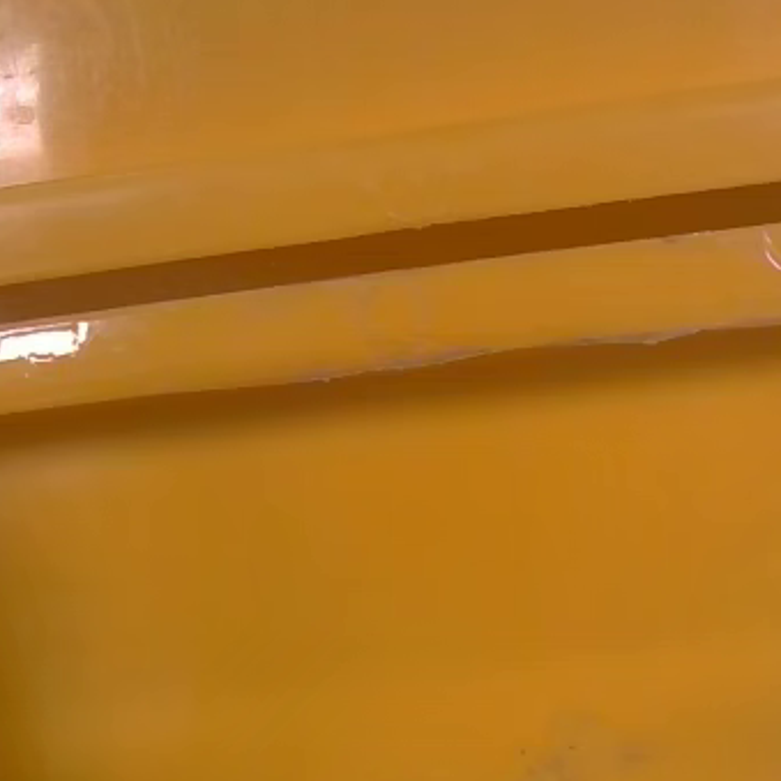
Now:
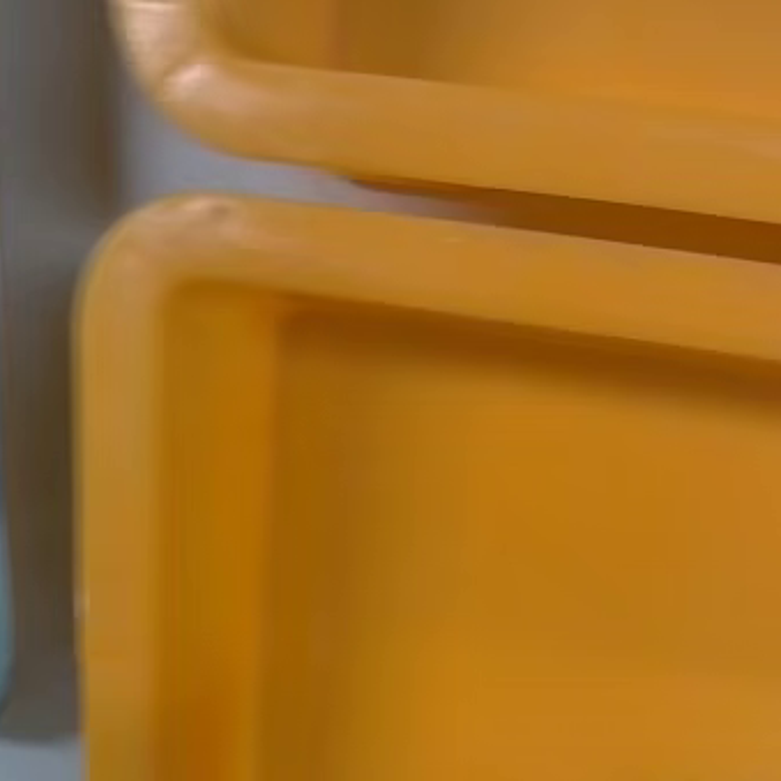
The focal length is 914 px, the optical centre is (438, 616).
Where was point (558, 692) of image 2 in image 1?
[225, 731]
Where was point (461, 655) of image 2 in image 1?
[124, 721]
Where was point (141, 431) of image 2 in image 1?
out of view
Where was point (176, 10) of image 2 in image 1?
out of view
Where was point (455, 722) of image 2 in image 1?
out of view
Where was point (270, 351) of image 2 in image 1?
out of view
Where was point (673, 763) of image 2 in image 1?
[355, 769]
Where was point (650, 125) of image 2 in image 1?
out of view
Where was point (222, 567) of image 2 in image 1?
out of view
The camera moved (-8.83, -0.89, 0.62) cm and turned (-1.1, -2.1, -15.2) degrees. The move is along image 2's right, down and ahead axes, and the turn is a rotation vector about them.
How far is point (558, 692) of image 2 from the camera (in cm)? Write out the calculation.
Same point in image 1: (225, 731)
Lens distortion: small
With the camera's turn undone = (225, 731) rotated by (1.1, 2.1, 15.2) degrees = (240, 658)
Parallax in x = 240 - 558 = -318 px
Pixels from centre = 240 - 438 = -198 px
Depth = (focal length * move right - pixels from centre * move ahead) / parallax = (914 * (-8.83) - (-198) * 0.62) / (-318) = (-8070.62 - (-122.76)) / (-318) = -7947.86 / (-318) = 25.0 cm
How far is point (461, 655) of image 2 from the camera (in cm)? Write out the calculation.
Same point in image 1: (124, 721)
Lens distortion: small
With the camera's turn undone = (124, 721) rotated by (1.1, 2.1, 15.2) degrees = (147, 622)
Parallax in x = 147 - 461 = -314 px
Pixels from centre = 147 - 438 = -291 px
Depth = (focal length * move right - pixels from centre * move ahead) / parallax = (914 * (-8.83) - (-291) * 0.62) / (-314) = (-8070.62 - (-180.42)) / (-314) = -7890.2 / (-314) = 25.1 cm
